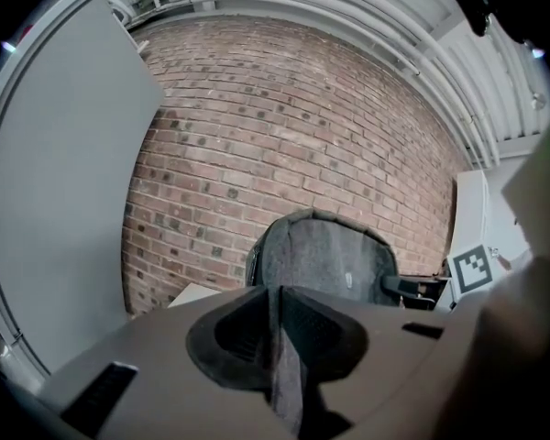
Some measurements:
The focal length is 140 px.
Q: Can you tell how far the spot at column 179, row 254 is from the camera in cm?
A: about 49.5 cm
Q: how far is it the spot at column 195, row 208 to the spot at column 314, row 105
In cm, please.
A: about 68.9 cm
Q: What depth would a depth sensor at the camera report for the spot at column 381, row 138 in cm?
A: about 57.3 cm
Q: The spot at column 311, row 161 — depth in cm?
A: about 53.3 cm
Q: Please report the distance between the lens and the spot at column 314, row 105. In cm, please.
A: about 51.7 cm
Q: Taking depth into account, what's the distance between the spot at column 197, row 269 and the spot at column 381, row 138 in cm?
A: about 109.9 cm
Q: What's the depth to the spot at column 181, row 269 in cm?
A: about 50.0 cm
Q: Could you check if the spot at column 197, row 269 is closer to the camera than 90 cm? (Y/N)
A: Y
